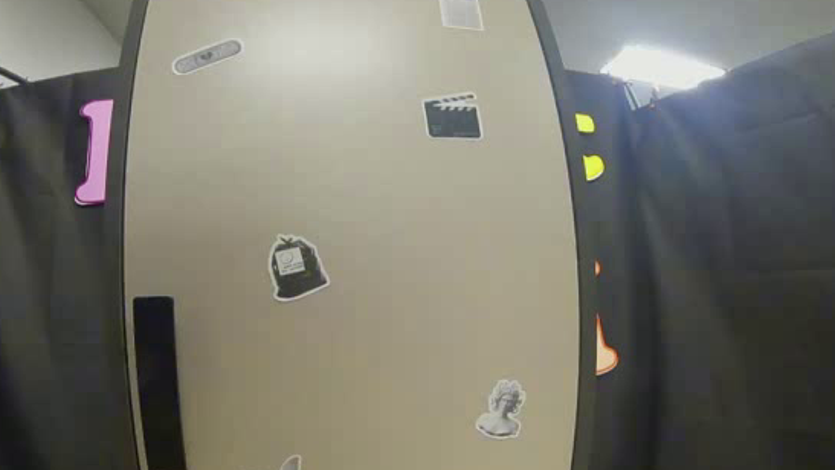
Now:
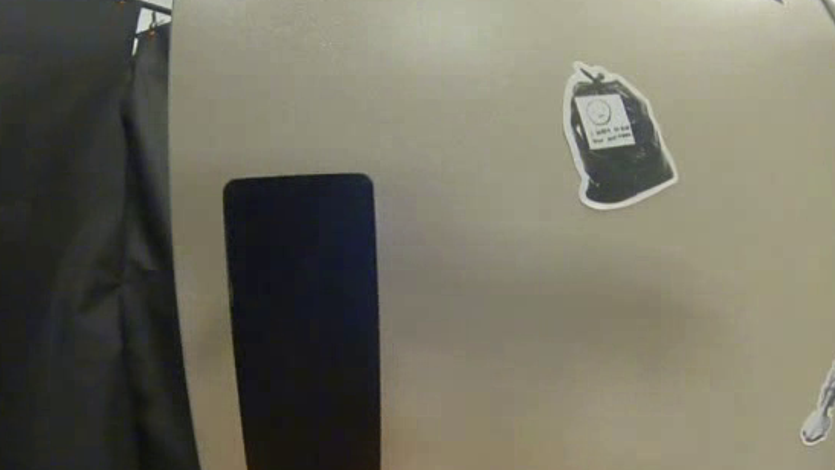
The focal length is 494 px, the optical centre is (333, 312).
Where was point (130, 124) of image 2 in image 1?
out of view
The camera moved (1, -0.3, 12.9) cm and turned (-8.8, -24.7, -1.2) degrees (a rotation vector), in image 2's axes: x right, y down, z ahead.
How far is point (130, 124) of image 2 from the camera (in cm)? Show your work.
Same point in image 1: out of view, so can't triangulate
Estimated depth ≈ 93.7 cm
